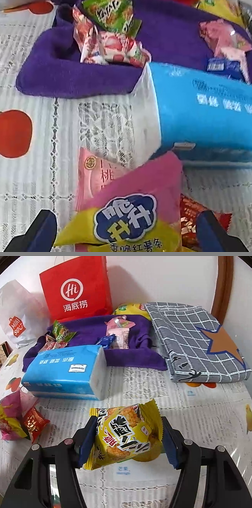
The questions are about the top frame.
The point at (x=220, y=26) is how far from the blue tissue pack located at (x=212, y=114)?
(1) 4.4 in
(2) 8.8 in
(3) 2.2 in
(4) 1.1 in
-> 2
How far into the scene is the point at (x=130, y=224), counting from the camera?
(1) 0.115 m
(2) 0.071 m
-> 1
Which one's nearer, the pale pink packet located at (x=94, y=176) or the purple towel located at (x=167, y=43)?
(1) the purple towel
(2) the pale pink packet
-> 2
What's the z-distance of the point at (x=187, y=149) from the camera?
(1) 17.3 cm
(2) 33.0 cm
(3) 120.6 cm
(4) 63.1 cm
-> 1
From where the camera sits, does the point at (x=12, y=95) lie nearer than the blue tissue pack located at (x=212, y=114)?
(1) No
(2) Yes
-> 1
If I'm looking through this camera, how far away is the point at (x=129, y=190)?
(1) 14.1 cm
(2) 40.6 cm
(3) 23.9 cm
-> 1
